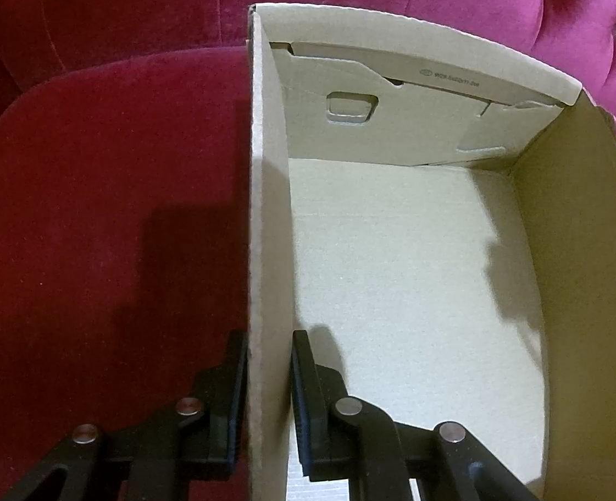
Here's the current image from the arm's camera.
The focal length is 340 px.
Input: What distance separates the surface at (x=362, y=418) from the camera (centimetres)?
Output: 7.5 cm
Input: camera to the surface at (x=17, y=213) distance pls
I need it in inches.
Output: 7.6 in
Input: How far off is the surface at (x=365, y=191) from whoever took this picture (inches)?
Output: 9.0 in
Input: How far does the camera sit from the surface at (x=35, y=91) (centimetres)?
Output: 25.6 cm
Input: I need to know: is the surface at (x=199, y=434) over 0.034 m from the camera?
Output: yes
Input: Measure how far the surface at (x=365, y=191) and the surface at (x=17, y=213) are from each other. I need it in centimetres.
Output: 26.8 cm
